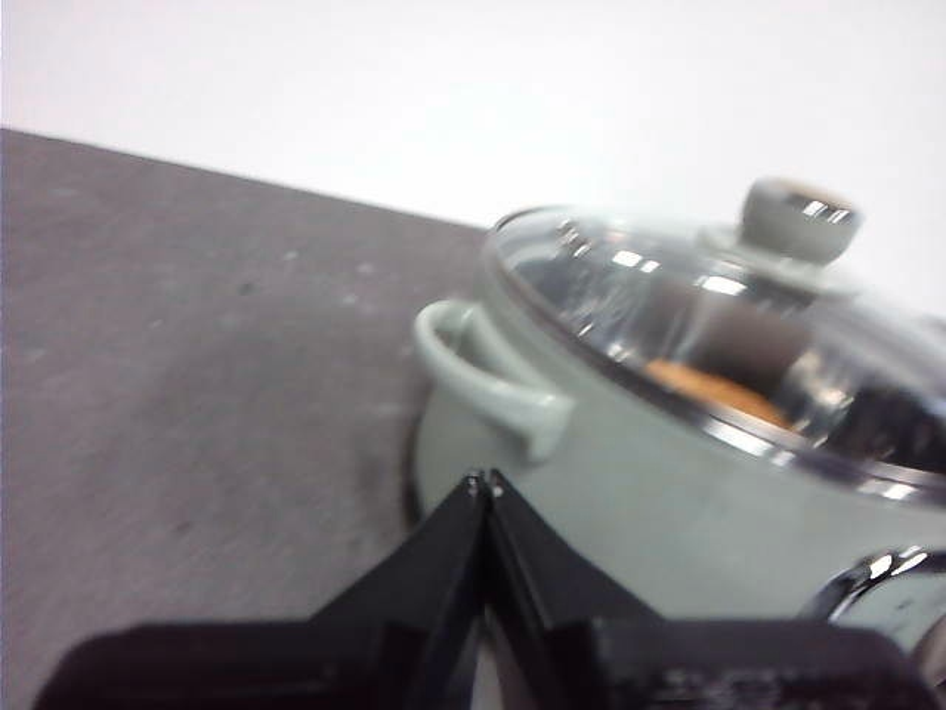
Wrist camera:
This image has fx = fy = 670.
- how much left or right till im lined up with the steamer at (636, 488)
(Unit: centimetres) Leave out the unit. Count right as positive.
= 5
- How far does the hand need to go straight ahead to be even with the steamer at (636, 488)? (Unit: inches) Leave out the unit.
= 3
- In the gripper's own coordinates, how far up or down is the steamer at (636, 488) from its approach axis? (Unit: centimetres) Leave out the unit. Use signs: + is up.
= -5
